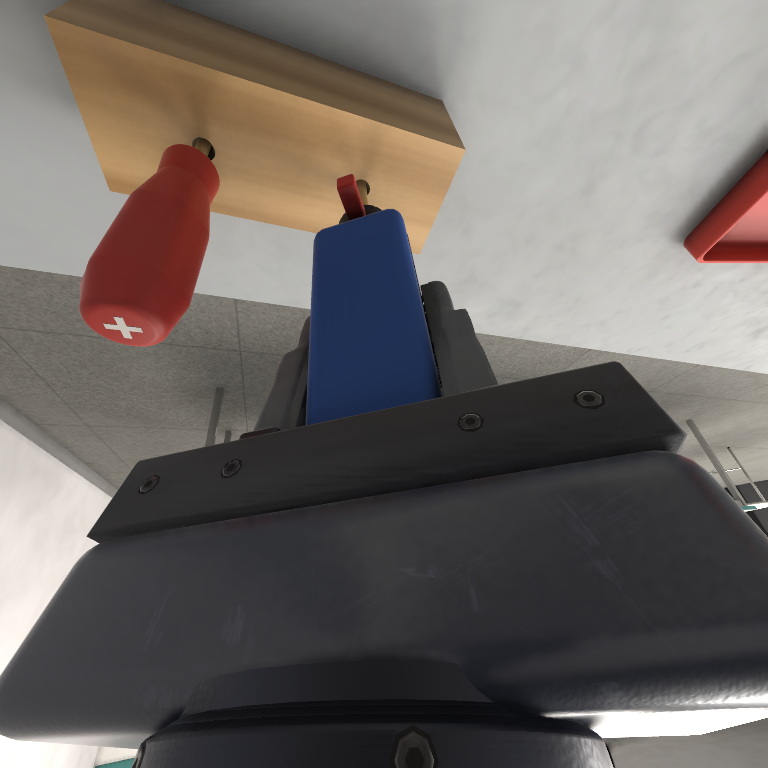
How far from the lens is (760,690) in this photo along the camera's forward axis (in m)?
0.031

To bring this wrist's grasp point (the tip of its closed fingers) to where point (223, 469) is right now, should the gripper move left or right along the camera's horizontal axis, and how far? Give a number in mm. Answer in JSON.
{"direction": "left", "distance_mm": 32}

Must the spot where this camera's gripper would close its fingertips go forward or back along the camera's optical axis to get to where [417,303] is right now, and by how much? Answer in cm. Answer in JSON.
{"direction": "back", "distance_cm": 4.1}

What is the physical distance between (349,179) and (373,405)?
0.354 ft

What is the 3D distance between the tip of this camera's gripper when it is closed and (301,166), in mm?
106

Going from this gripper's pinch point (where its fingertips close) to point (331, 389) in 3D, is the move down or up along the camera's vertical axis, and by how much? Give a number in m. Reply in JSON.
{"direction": "down", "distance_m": 0.033}

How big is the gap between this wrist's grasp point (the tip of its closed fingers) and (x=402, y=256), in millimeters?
35

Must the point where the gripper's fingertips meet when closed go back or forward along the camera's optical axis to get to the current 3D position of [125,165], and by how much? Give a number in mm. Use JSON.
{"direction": "forward", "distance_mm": 25}

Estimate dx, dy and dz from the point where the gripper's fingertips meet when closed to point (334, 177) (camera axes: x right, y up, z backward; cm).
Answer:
(-2.6, 8.9, -4.0)

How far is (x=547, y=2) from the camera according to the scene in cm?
19.0

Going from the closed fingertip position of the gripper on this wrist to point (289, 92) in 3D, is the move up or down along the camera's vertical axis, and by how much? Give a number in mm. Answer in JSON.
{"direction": "up", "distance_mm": 109}

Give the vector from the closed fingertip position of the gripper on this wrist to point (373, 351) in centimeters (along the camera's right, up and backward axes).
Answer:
(-0.1, -2.1, 5.0)

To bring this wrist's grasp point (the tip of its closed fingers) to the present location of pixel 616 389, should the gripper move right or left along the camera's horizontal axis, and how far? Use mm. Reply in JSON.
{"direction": "right", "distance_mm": 44}

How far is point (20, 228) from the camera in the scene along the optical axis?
0.880 ft

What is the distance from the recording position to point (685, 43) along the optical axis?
0.211m

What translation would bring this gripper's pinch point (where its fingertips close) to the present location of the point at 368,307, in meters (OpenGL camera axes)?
(-0.003, -0.005, 0.039)

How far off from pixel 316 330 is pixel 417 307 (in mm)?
36

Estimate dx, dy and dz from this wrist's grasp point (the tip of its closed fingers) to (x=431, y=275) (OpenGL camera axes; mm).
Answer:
(53, 83, -196)

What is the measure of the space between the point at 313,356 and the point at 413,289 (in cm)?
4.2

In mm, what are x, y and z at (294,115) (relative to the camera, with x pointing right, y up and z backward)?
(-45, 135, -166)
